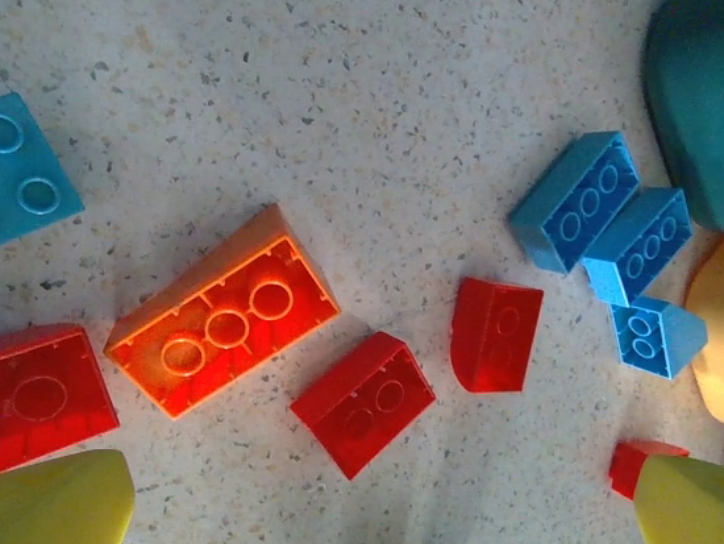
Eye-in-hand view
If a plate must go to the right of both the long blue brick near (652, 231) and the studded blue brick near (13, 189) in the image, which one must it go beside, the long blue brick near (652, 231) or the studded blue brick near (13, 189)?
A: the long blue brick
B: the studded blue brick

A

If you rotated this photo by 180 degrees, would the red lego near (358, 406) be the lower of the two, compared with the studded blue brick near (13, 189)?
A: no
B: yes

A

If I poke the left side of the studded blue brick near (13, 189), as seen in the image, does it move closer to the long blue brick near (652, 231)?
A: yes
B: no

A

If a depth cutoff kept only the closer of the red lego near (358, 406) and the studded blue brick near (13, 189), would the red lego near (358, 406) be kept?
A: no
B: yes

A

